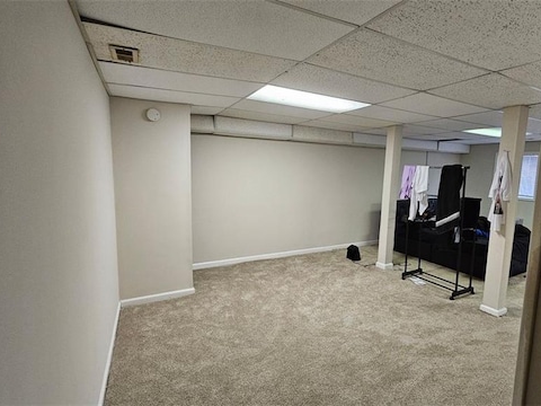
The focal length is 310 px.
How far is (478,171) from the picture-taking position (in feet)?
22.0

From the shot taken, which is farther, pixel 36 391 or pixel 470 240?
pixel 470 240

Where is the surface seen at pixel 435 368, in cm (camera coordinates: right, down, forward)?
(127, 126, 222)

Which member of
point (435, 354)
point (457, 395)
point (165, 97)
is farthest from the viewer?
point (165, 97)

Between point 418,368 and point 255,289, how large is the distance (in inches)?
81.8

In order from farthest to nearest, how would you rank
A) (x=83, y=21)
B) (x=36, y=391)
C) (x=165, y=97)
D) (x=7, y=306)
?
(x=165, y=97)
(x=83, y=21)
(x=36, y=391)
(x=7, y=306)

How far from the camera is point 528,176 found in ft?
19.5

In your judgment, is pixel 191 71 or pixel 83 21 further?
pixel 191 71

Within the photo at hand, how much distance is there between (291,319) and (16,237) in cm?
259

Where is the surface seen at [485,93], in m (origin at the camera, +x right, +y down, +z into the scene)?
(1.80, -0.92, 2.38)

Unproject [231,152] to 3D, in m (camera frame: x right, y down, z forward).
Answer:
(-0.55, -0.74, 4.63)

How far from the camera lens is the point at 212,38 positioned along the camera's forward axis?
173 centimetres

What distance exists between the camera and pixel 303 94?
9.36 ft

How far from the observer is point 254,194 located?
16.0 ft

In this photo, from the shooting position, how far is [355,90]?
2.55m

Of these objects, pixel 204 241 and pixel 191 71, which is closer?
pixel 191 71

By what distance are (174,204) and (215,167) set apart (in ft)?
3.94

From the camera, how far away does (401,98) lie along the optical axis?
271 cm

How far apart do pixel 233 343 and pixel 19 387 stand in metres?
1.99

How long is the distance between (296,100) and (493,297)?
296cm

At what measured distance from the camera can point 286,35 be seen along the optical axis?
1.61 m

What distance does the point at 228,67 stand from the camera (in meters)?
2.15

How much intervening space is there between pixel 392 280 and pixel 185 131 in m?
3.27
